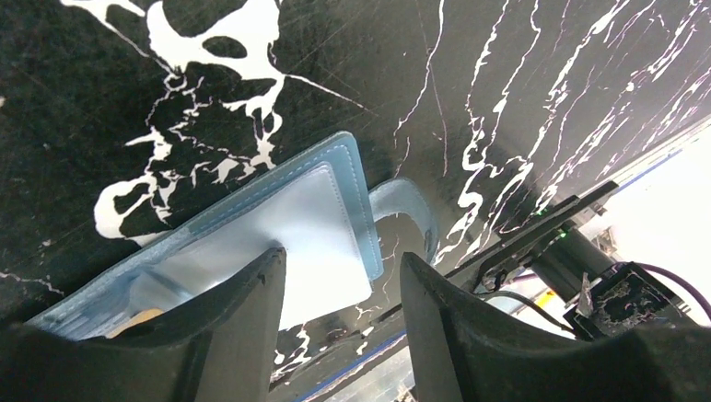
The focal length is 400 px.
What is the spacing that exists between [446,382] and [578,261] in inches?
14.34

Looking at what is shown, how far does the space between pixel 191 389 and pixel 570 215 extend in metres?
0.422

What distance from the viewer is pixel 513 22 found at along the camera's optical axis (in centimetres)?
13.8

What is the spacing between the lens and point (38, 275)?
0.099m

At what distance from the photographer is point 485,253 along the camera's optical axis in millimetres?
349

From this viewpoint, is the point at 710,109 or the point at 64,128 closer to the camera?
the point at 64,128

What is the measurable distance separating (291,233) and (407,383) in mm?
625

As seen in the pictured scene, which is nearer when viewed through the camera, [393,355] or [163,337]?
[163,337]

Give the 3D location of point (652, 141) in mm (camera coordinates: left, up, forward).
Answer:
(-298, 60, 403)

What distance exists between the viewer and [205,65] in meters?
0.087

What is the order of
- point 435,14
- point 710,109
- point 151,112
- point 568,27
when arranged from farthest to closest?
point 710,109
point 568,27
point 435,14
point 151,112

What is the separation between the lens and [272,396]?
11.89 inches

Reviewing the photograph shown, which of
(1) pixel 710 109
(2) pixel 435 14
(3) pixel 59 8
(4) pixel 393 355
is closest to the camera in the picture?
(3) pixel 59 8

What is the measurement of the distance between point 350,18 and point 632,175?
1.623ft

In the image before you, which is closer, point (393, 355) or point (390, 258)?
point (390, 258)

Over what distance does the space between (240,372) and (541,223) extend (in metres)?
0.361

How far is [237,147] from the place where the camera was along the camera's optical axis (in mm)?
108

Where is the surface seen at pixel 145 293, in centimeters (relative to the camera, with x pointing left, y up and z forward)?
(6.5, -2.9, 12.0)

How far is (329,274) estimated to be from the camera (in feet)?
0.594

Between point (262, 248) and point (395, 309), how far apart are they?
0.674ft

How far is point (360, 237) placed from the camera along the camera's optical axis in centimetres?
17.3

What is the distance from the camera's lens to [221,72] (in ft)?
0.295

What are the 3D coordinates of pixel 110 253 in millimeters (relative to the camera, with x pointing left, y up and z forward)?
(68, -15, 108)
